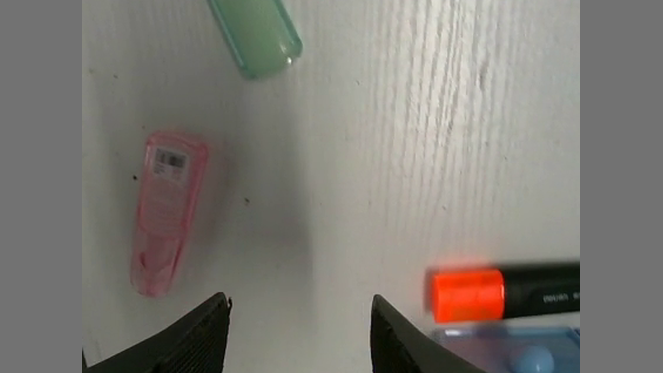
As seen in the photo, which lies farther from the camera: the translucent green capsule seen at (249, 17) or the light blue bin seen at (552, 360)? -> the light blue bin
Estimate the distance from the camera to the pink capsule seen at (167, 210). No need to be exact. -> 21 cm
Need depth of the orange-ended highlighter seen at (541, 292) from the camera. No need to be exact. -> 22 cm
